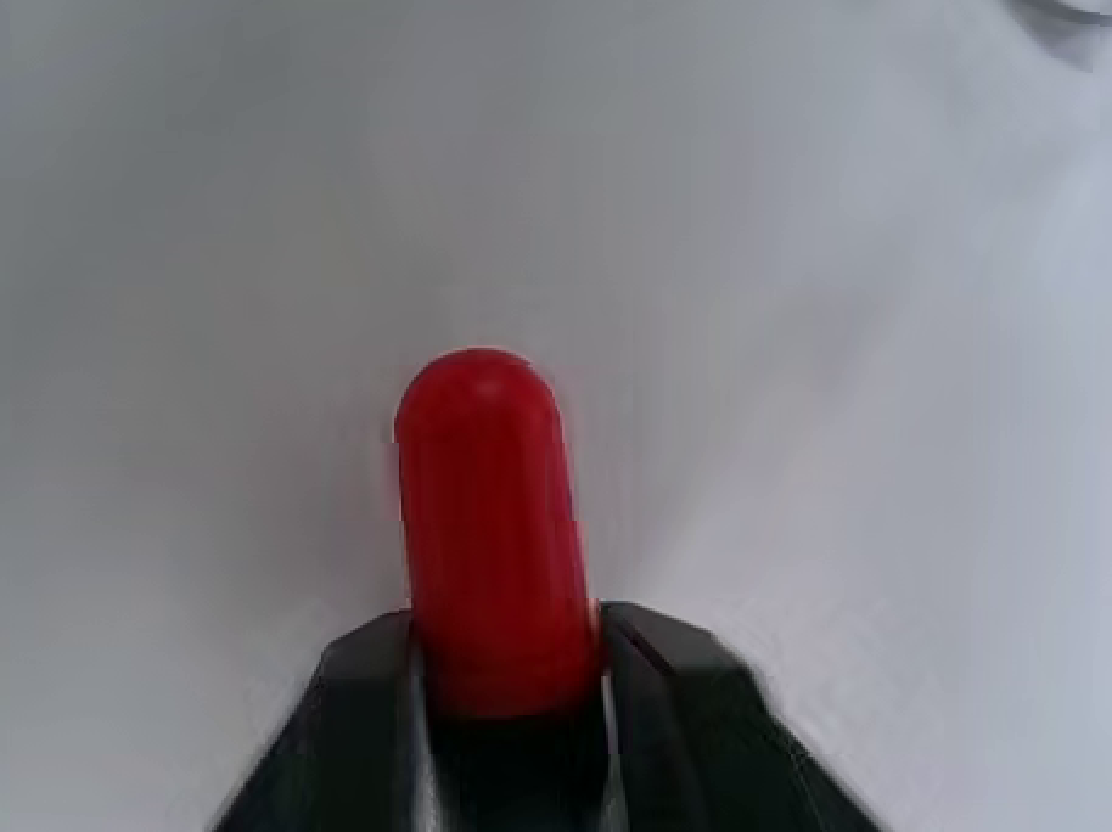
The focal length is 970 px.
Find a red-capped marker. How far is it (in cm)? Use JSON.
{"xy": [490, 526], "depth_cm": 8.7}
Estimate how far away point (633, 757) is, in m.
0.079
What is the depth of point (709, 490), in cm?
12.2
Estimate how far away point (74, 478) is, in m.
0.100
